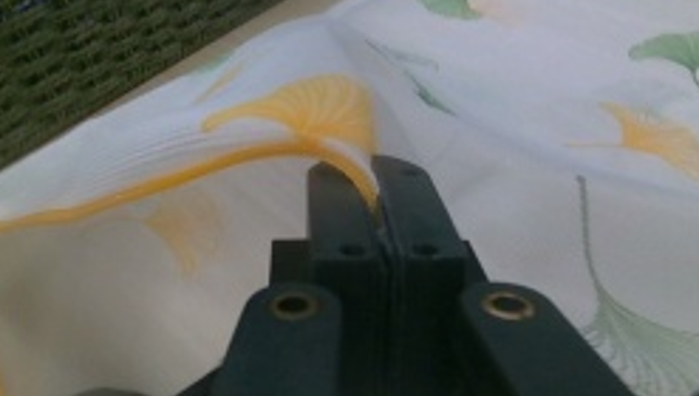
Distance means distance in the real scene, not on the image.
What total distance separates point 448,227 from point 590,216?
0.19 m

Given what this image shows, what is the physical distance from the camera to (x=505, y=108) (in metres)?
0.30

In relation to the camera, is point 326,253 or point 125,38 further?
point 125,38

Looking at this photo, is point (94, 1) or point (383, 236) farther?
point (94, 1)

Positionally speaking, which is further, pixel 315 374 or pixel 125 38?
pixel 125 38

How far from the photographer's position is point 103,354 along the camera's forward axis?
20.2 centimetres

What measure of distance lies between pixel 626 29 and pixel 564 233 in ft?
0.49

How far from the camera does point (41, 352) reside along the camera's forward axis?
0.20 meters

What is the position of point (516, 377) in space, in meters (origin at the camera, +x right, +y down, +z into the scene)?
(0.016, 0.017, 0.061)

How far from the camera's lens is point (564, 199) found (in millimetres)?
260

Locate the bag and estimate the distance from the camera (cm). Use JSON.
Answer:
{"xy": [618, 86], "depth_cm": 30.7}

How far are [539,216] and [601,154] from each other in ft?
0.16

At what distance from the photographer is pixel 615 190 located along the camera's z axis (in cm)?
26.2

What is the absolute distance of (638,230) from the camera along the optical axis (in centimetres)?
24.8

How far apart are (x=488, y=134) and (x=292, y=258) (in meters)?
0.22

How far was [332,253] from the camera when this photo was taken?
8.0cm

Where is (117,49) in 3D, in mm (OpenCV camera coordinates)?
(-125, -80, 319)

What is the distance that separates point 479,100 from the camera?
30.9 cm
